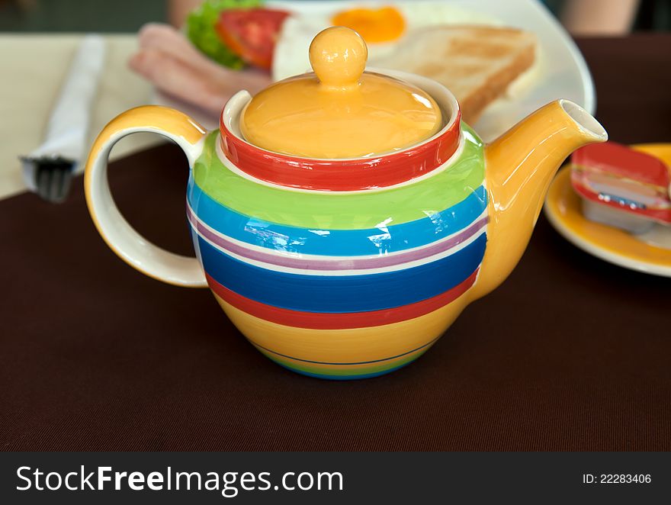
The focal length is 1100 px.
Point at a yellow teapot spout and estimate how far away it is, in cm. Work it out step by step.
Pixel: (526, 181)
Edge pixels: (473, 294), (566, 100)
Size in pixels = sqrt((566 - 473)^2 + (294 - 100)^2) = 215 px
Actual size: about 9.7 cm
Distance from the camera = focal length * actual size / size in pixels = 1100 * 9.7 / 215 = 49.6 cm
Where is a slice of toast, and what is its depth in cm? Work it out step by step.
Pixel: (465, 60)
Edge pixels: (369, 62), (532, 63)
Size in pixels = sqrt((532 - 369)^2 + (63 - 62)^2) = 163 px
Actual size: about 11.2 cm
Distance from the camera = focal length * actual size / size in pixels = 1100 * 11.2 / 163 = 75.6 cm
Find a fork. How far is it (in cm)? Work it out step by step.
Pixel: (67, 127)
Edge pixels: (43, 197), (97, 35)
Size in pixels = sqrt((97 - 43)^2 + (197 - 35)^2) = 171 px
Actual size: about 10.9 cm
Distance from the camera = focal length * actual size / size in pixels = 1100 * 10.9 / 171 = 70.1 cm
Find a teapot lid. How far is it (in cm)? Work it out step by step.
Pixel: (339, 106)
Edge pixels: (243, 110), (437, 104)
Size in pixels = sqrt((437 - 243)^2 + (110 - 104)^2) = 194 px
Actual size: about 8.5 cm
Distance from the camera = focal length * actual size / size in pixels = 1100 * 8.5 / 194 = 48.2 cm
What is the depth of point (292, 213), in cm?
45.9
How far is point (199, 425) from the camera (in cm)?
49.3
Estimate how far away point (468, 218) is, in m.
0.475
